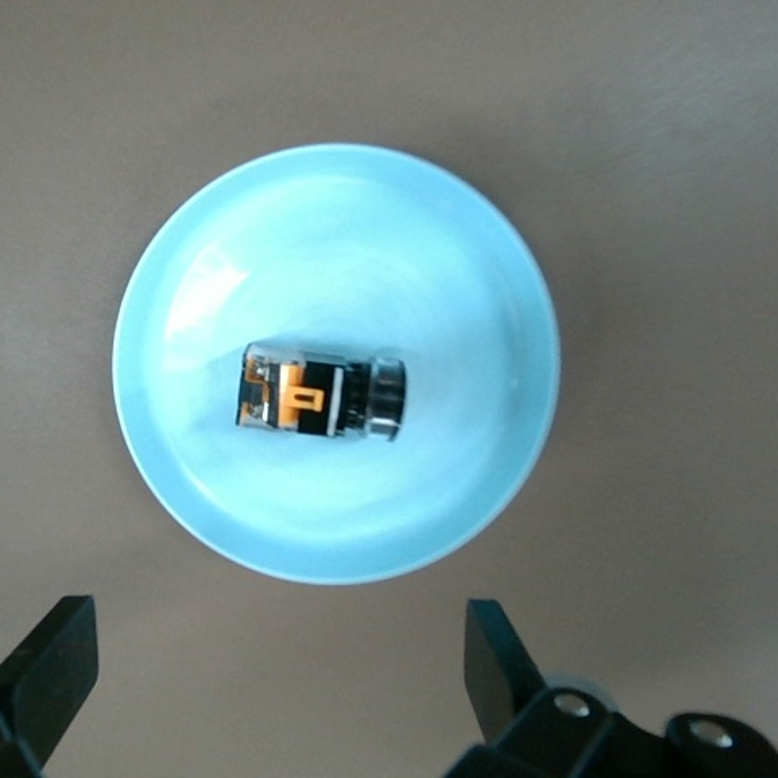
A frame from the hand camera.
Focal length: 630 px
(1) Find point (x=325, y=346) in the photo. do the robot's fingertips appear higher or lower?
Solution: Lower.
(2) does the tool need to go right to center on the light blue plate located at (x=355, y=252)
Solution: Yes.
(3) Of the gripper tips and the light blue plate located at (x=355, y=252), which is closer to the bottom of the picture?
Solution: The gripper tips.
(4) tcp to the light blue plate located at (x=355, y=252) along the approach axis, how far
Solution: Roughly 4.0 inches.
